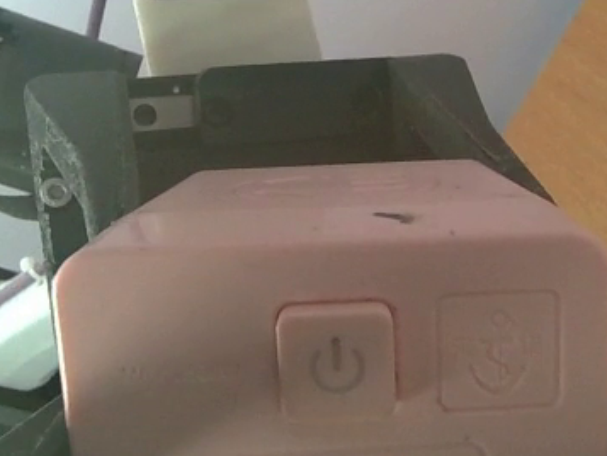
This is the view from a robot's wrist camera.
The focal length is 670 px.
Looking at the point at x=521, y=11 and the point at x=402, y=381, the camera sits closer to the point at x=402, y=381.
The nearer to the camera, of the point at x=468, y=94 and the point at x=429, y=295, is the point at x=429, y=295.
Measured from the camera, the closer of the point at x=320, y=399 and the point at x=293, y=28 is the point at x=320, y=399.
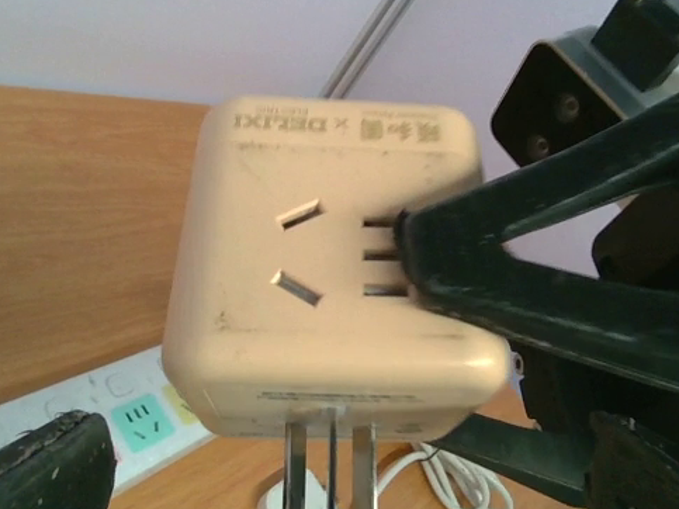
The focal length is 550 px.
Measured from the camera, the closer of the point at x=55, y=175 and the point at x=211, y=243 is the point at x=211, y=243.
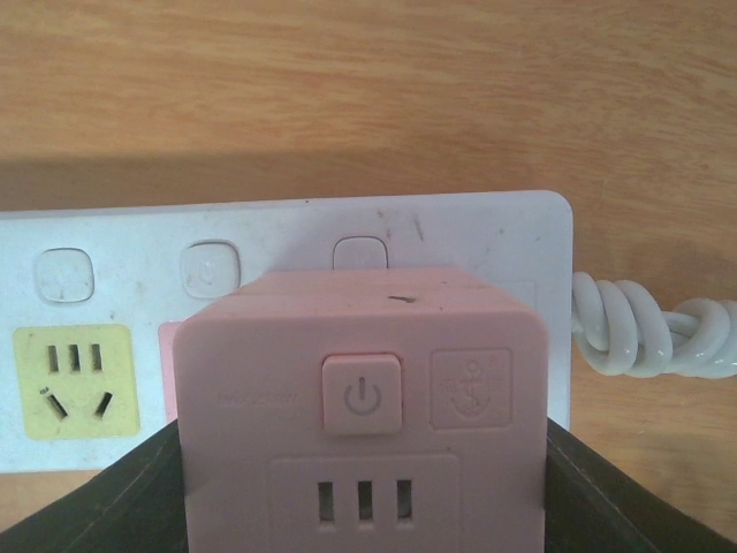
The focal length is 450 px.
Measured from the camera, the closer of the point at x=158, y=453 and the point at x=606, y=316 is the point at x=158, y=453.
